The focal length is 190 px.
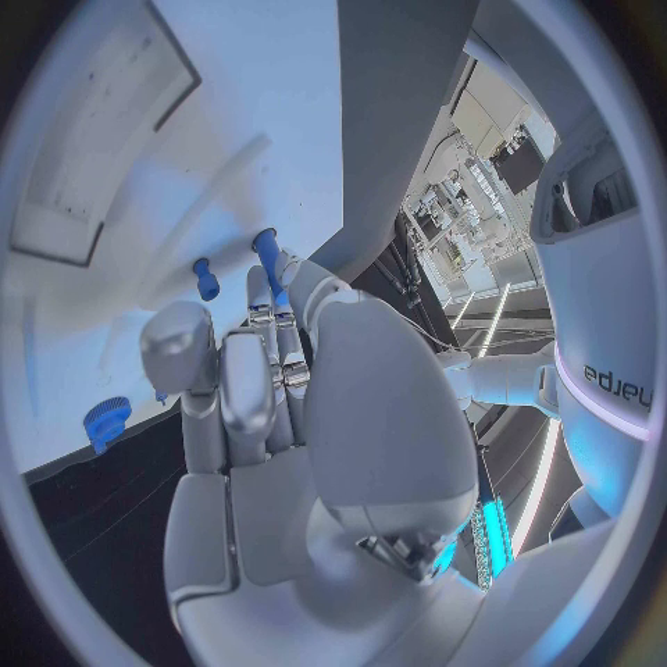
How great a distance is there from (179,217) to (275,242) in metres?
0.070

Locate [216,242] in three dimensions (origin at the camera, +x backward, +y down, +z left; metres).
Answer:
(-0.105, -0.047, 0.072)

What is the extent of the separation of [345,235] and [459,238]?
12.708ft

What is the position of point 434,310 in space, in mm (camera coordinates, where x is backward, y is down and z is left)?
(-1297, -134, -824)

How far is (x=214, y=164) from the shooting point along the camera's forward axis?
0.066 meters

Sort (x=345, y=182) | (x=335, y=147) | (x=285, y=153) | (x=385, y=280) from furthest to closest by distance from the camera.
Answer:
(x=385, y=280)
(x=345, y=182)
(x=335, y=147)
(x=285, y=153)

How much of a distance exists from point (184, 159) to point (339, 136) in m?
0.103

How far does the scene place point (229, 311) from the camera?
0.191 m

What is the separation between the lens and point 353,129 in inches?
4.23

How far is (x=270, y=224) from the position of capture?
13.3 cm

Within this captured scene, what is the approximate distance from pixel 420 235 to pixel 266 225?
3384 mm

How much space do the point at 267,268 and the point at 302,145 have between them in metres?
0.072

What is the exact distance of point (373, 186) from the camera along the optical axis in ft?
0.654

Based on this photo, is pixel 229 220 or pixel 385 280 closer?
pixel 229 220

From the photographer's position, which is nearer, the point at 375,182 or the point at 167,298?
the point at 167,298

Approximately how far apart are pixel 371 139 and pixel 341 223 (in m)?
0.101

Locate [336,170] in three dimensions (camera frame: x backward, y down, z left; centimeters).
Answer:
(-13.6, -11.0, -0.9)

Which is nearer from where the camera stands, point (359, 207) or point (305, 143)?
point (305, 143)

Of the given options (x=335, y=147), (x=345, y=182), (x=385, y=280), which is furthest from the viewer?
(x=385, y=280)

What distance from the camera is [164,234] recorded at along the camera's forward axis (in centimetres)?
7.1

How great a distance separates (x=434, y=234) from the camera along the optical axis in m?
2.968

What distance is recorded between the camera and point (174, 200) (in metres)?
0.063

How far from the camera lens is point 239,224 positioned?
10.9 centimetres
